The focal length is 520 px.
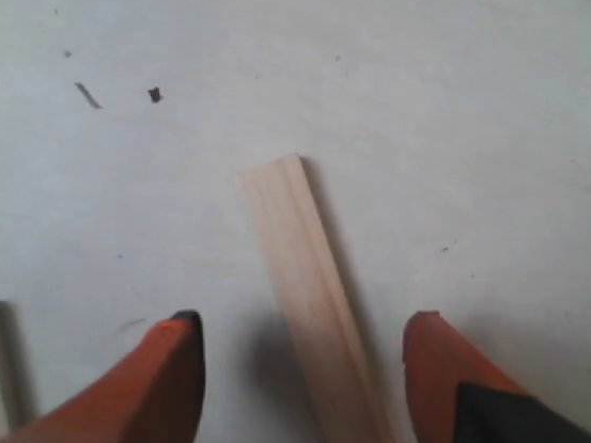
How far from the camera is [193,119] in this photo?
0.14m

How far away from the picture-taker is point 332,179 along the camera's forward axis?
5.61 inches

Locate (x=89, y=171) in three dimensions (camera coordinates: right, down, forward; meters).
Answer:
(-0.054, -0.013, 0.140)

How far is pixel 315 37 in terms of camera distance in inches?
5.58

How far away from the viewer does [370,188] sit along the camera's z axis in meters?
0.14

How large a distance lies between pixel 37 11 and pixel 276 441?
0.427 feet

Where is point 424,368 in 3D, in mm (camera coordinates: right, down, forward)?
(26, 29, 106)

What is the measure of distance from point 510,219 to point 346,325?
53 millimetres

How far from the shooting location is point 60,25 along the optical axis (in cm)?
14.0

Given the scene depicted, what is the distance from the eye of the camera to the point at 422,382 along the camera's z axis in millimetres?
107

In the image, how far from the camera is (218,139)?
141 millimetres

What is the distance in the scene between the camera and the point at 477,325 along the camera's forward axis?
0.473 feet

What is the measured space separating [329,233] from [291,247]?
1.1 cm

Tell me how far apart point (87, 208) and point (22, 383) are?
0.156ft

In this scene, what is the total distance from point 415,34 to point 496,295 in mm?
75

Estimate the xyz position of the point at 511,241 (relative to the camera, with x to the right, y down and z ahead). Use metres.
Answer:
(0.059, 0.006, 0.144)

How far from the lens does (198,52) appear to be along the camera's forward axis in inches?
5.55

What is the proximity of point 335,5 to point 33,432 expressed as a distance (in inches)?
4.74
